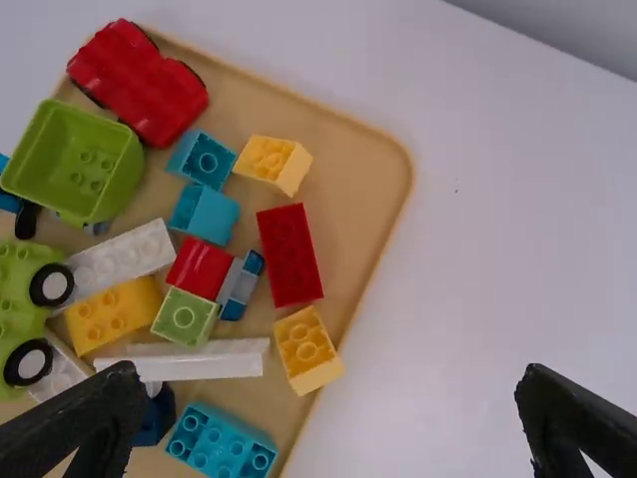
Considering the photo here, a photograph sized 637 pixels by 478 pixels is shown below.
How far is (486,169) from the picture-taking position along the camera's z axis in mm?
288

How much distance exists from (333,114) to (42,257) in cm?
21.5

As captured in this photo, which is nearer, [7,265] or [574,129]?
[7,265]

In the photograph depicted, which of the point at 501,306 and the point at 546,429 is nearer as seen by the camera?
the point at 546,429

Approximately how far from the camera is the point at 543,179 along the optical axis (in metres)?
0.286

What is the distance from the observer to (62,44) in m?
0.309

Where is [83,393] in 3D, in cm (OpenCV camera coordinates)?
(-4.5, 3.0, 7.5)

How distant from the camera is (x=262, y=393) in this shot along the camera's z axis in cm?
26.0

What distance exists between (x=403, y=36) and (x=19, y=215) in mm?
312

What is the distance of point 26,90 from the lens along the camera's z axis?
0.303 m

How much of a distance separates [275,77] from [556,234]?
0.242 meters

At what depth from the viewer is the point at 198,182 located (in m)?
0.264

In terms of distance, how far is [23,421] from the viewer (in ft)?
0.213

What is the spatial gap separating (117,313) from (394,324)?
0.184m

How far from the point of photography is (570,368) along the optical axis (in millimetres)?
263

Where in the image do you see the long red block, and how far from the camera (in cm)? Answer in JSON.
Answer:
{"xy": [289, 254], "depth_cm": 25.6}

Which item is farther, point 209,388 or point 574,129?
point 574,129

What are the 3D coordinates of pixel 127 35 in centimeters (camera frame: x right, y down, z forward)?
(-13.5, -14.4, 27.7)
